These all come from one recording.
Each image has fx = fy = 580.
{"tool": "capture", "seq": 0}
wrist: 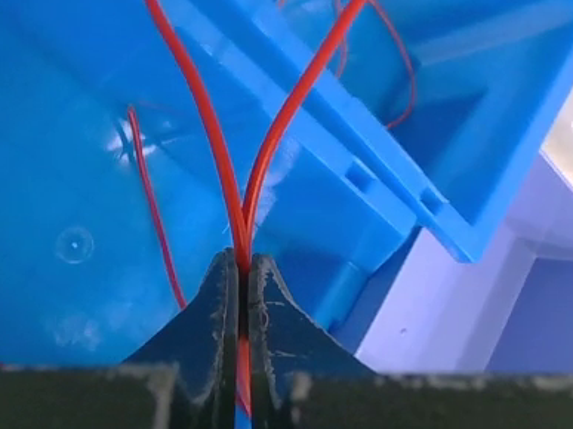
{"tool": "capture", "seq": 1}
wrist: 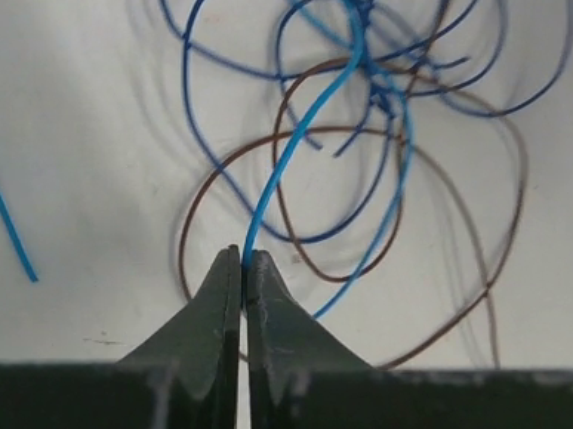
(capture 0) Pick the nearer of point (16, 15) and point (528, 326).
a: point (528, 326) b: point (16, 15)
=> b
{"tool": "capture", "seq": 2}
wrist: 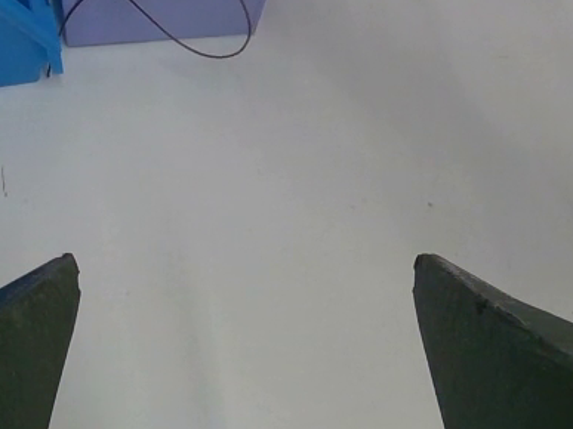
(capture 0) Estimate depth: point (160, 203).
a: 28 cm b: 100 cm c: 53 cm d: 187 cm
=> a
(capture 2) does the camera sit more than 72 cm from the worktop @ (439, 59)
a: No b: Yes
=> a
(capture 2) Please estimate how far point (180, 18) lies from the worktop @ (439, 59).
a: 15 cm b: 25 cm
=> b
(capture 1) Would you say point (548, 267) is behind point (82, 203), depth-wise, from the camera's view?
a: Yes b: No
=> a
